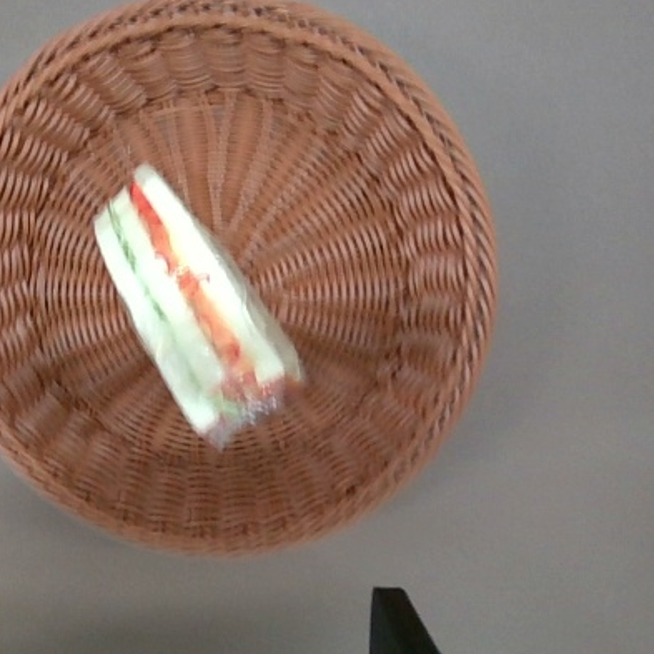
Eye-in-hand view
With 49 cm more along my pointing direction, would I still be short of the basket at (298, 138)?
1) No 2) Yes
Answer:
1
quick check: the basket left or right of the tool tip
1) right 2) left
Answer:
1
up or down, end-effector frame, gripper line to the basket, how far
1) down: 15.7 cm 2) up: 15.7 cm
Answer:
2
